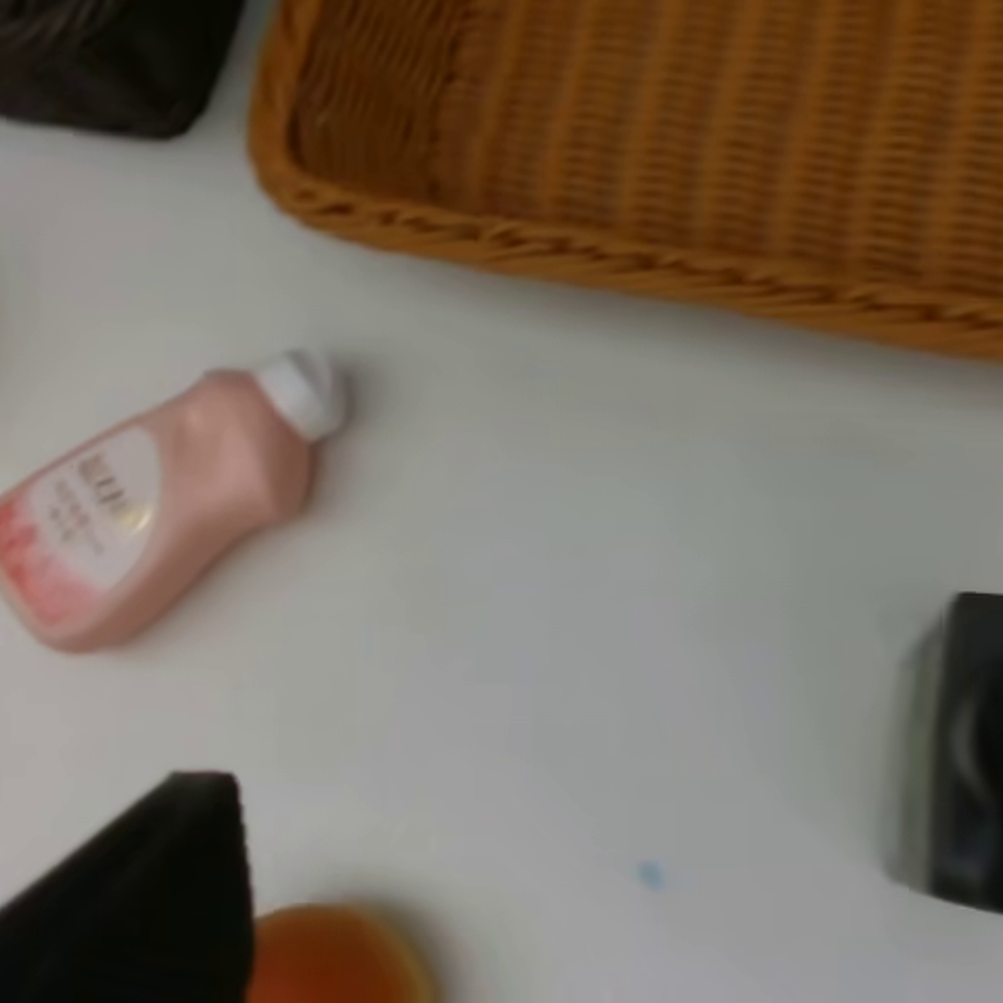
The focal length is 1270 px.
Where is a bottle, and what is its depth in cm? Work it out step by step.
Position in the image: (99, 542)
Opposite edges: (12, 603), (342, 382)
Size in the image = √((342 − 12)² + (603 − 382)²) = 397 px
True size ≈ 11.5 cm
Distance = focal length × true size / size in the image = 1270 × 11.5 / 397 = 36.8 cm
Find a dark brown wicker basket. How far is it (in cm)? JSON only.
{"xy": [128, 67], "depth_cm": 38.7}
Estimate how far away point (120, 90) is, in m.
0.399
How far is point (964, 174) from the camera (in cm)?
42.4
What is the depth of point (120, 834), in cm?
9.9
